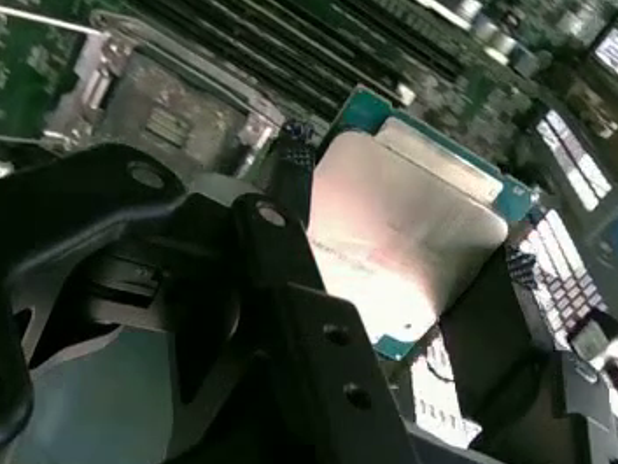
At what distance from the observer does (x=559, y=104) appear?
306 mm

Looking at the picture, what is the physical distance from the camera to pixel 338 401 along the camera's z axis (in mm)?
75

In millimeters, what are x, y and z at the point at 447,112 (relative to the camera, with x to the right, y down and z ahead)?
(65, -56, 329)

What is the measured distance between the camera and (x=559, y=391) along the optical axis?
0.108m

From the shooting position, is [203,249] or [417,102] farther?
[417,102]

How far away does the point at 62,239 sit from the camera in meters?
0.088

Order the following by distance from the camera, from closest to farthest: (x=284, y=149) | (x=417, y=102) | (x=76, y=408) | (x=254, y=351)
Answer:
(x=254, y=351) → (x=284, y=149) → (x=76, y=408) → (x=417, y=102)

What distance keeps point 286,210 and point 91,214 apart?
32mm

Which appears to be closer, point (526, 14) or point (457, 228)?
point (457, 228)

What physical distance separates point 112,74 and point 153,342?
0.437 ft

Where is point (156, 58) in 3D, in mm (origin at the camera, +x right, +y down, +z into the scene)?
(-69, -78, 322)

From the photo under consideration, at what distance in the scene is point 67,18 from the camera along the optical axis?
317 millimetres

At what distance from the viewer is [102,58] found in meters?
0.316

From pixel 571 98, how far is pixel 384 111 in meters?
0.190

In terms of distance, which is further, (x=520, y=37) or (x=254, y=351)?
(x=520, y=37)

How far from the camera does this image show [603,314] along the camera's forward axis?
0.224 meters

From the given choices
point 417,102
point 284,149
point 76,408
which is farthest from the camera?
point 417,102

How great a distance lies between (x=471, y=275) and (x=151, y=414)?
0.697 ft

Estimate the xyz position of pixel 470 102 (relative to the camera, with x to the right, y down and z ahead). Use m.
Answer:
(0.075, -0.060, 0.326)

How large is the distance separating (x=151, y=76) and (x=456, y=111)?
14.2 cm

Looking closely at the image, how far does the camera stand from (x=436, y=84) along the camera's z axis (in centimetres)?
32.2

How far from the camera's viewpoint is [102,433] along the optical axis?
29.1 centimetres

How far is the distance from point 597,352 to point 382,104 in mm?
124
